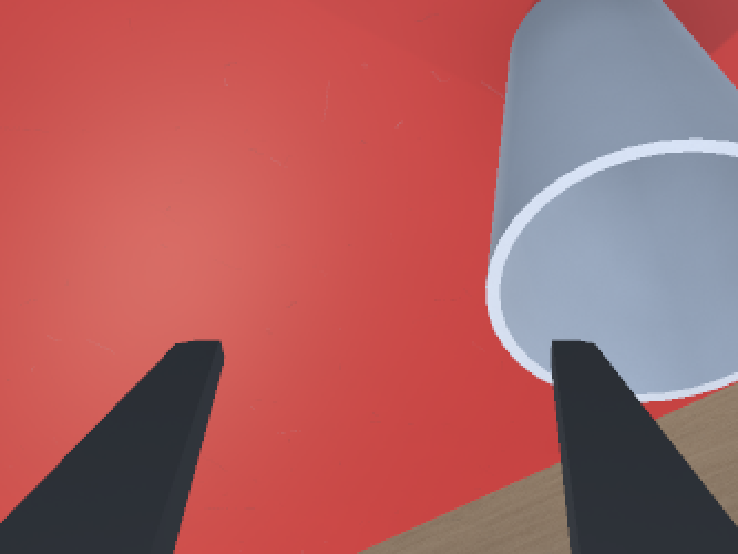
As the crow flies, the spot at (7, 488) to the cup at pixel (652, 229) is 13.3 in.
The cup at pixel (652, 229) lies at roughly 9.2 in from the camera.
The depth of the spot at (521, 1) is 9.7 in.
Seen from the camera, the spot at (650, 120) lies at a depth of 6.3 in.
The direct distance between the spot at (521, 1) and the spot at (650, 120) works out to 3.9 in.
Between the spot at (400, 291) and the spot at (271, 442), the one closer to the camera is the spot at (400, 291).
Judging by eye, the spot at (7, 488) is 17.0 in from the camera.
